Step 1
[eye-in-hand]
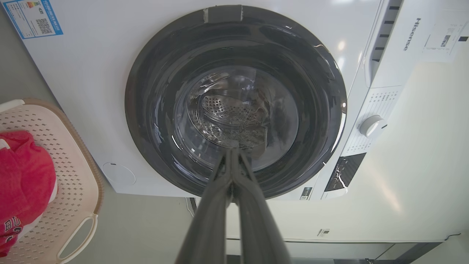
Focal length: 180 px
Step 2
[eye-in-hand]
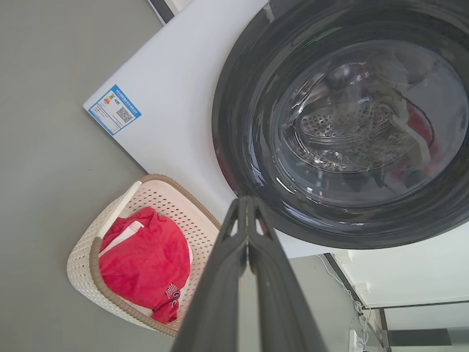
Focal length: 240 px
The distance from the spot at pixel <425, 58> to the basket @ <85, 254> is 54.2 cm.
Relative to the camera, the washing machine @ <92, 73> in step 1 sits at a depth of 39.9 cm.
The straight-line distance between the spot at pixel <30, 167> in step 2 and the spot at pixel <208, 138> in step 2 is 32.0 cm.
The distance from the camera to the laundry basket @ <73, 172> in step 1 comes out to 41.8 cm.
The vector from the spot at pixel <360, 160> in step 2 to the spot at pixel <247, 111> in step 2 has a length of 26.0 cm.
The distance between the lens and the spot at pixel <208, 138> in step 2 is 47.6 cm.
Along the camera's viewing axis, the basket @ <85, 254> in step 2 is 34.4 cm out.
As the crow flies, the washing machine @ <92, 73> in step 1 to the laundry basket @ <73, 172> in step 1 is 24.0 cm.
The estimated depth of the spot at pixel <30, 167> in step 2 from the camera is 43.3 cm.
